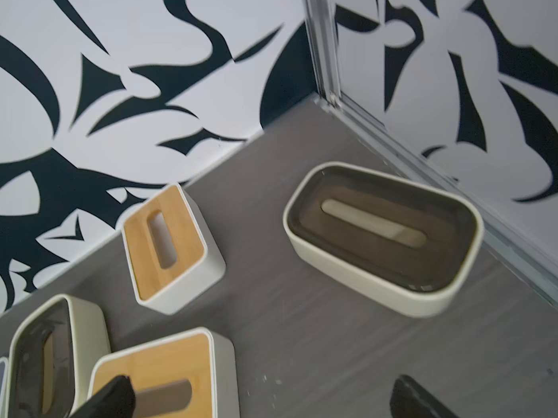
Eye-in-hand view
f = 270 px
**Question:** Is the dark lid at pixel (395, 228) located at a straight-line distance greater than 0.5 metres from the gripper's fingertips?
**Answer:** No

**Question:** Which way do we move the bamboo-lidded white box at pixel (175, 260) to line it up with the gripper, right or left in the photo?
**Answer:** Right

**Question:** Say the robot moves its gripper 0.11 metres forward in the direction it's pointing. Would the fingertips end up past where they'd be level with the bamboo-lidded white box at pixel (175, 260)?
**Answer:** No

